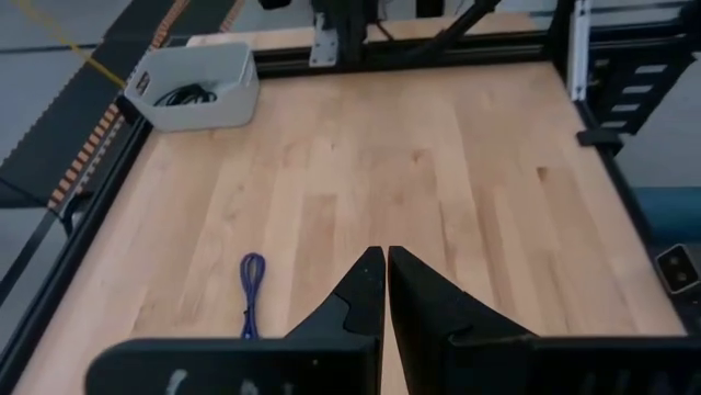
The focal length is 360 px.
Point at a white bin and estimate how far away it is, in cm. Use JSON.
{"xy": [215, 66], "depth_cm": 64.6}
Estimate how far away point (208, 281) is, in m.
0.442
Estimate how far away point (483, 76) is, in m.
0.628
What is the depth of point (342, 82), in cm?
65.4
